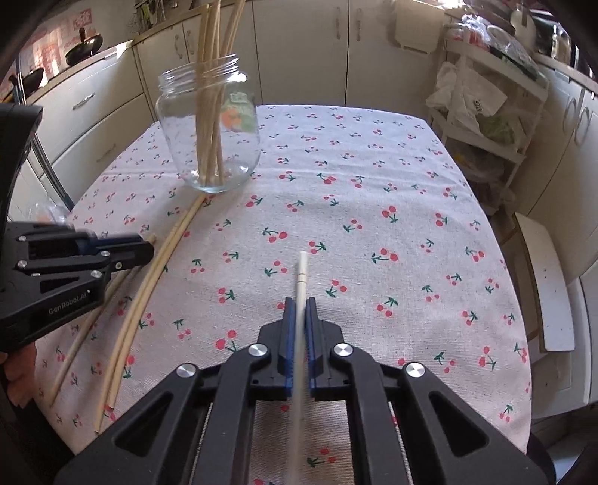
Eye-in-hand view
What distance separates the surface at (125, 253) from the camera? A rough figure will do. 129 mm.
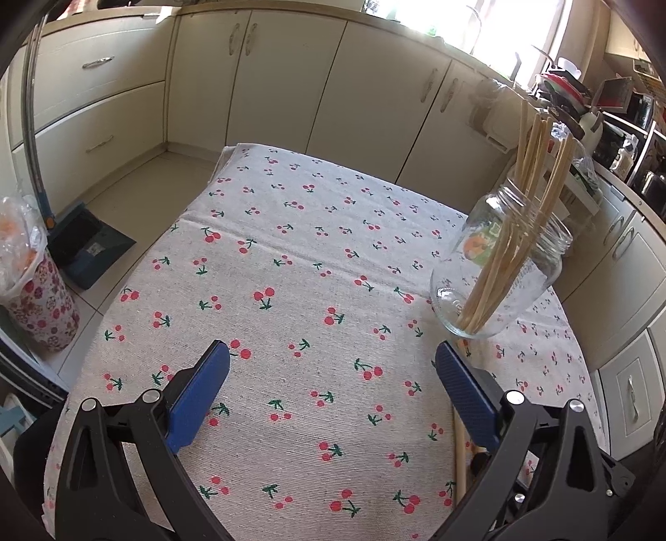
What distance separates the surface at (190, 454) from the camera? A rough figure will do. 83 mm.
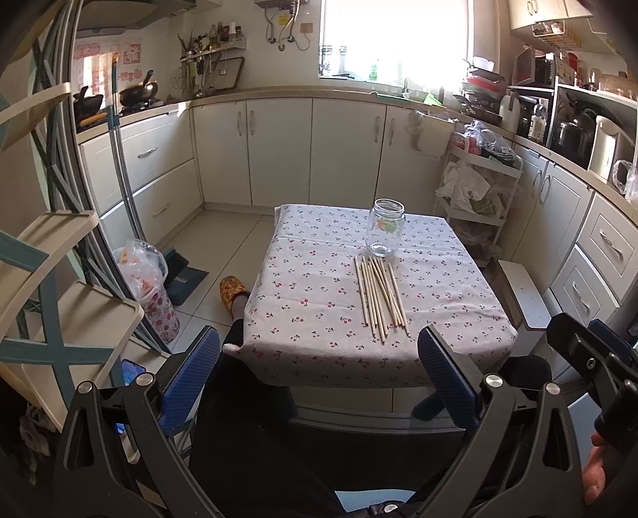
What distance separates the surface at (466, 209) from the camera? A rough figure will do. 992 mm.
